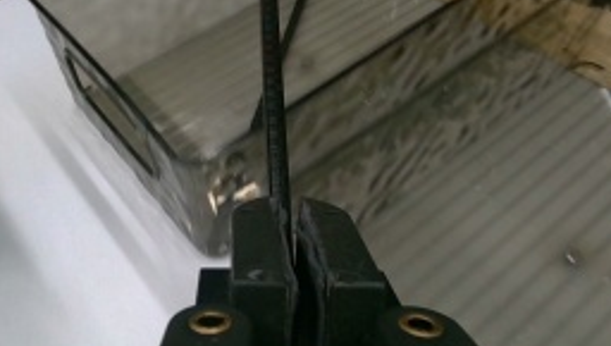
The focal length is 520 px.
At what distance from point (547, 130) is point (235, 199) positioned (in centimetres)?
18.5

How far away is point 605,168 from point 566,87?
6.0 cm

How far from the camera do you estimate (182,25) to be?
1.107 feet

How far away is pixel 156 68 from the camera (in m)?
0.33

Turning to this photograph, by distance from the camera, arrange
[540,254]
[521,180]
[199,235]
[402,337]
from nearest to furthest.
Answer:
1. [402,337]
2. [199,235]
3. [540,254]
4. [521,180]

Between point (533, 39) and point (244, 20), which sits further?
point (244, 20)

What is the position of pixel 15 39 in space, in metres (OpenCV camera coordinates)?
(-0.207, -0.096, 0.351)

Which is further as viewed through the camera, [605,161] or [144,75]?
[144,75]

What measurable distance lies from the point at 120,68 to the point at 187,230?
0.14 metres

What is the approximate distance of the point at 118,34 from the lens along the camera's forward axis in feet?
1.00

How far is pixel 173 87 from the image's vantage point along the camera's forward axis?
1.048 ft

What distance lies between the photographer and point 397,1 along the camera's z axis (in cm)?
37.5

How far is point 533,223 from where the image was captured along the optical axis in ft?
0.87

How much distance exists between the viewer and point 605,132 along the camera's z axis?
0.30 metres

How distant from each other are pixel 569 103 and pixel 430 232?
123mm

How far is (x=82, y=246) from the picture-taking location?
25.0 cm

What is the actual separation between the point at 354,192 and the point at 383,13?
17.8 cm

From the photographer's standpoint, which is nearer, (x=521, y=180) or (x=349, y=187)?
(x=349, y=187)

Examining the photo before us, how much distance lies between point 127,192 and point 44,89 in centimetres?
10.9

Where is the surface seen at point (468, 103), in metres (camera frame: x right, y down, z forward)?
(0.075, -0.032, 0.258)

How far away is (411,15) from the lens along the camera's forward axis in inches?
14.39

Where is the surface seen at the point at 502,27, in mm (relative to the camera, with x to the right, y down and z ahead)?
(104, -78, 300)

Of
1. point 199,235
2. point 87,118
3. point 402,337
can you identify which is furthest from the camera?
point 87,118
